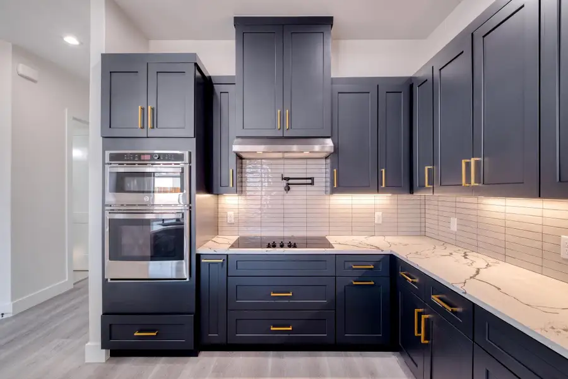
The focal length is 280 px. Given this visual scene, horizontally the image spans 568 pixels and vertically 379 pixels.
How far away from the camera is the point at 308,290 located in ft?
7.32

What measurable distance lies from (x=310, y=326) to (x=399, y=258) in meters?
0.89

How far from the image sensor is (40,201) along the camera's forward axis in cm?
332

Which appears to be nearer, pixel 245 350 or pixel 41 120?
pixel 245 350

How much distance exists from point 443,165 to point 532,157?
74 cm

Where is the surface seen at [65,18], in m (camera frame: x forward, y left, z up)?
(2.53, 1.99, 1.56)

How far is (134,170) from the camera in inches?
83.7

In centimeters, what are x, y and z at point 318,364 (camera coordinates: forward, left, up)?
(211, -26, -133)

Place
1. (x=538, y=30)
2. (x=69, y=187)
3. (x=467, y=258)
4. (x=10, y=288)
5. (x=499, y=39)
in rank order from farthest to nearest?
(x=69, y=187) > (x=10, y=288) > (x=467, y=258) > (x=499, y=39) > (x=538, y=30)

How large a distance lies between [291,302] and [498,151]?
1720mm

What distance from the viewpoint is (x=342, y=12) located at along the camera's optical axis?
7.78ft

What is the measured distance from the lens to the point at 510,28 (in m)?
1.33

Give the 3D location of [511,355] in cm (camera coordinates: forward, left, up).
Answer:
(104, -86, -62)

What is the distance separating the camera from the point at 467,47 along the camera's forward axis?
5.38ft

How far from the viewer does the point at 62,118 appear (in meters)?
3.64

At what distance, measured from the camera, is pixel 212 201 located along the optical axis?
105 inches

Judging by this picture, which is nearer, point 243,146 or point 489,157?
point 489,157

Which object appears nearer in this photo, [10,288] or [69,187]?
[10,288]

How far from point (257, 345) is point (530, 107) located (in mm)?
2352

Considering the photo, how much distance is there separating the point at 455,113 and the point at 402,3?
45.2 inches

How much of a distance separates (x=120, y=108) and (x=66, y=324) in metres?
2.26

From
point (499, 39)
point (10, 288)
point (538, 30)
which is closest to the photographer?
point (538, 30)

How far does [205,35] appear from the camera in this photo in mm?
2721
